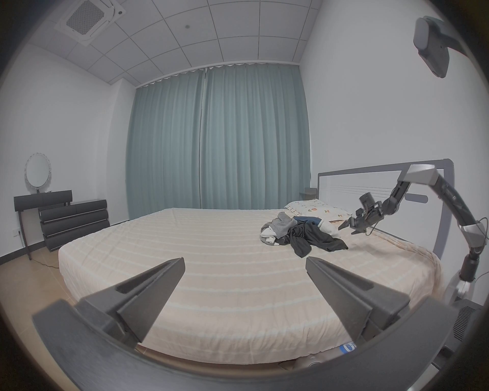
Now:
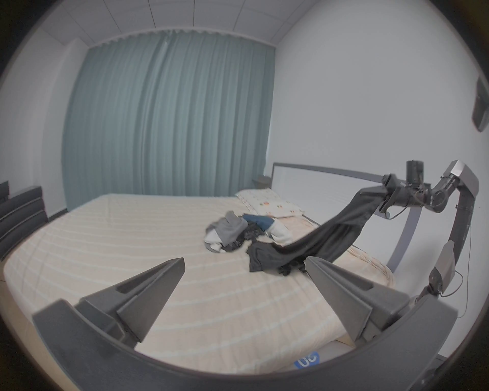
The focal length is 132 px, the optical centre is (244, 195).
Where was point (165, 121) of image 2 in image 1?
[217, 146]
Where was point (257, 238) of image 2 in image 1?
[307, 234]
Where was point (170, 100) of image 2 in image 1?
[219, 128]
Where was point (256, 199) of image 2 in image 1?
[304, 206]
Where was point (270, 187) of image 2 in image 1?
[317, 197]
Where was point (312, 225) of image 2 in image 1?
hidden
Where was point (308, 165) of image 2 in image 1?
[349, 169]
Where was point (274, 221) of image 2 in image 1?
[321, 219]
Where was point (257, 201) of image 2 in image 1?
[305, 208]
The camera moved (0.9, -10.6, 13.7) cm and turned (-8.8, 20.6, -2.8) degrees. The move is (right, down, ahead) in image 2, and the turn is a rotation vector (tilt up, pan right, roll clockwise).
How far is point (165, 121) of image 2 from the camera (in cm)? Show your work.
In image 1: (217, 146)
Lens distortion: too large to triangulate
Depth ≈ 139.0 cm
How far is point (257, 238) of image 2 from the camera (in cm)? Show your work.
In image 1: (307, 234)
Lens distortion: too large to triangulate
Depth ≈ 73.7 cm
